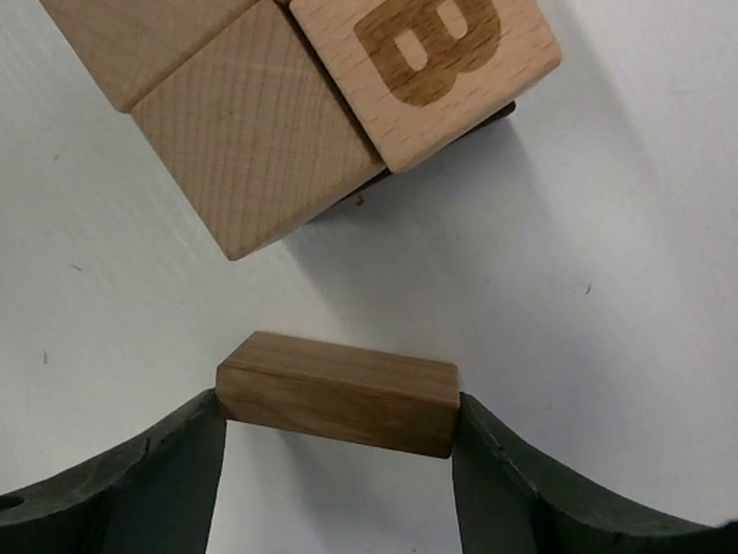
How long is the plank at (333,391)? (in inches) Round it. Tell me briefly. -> Measured end to end, the plank at (333,391) is approximately 2 in.
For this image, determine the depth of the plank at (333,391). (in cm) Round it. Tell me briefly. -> Looking through the camera, the plank at (333,391) is about 13 cm away.
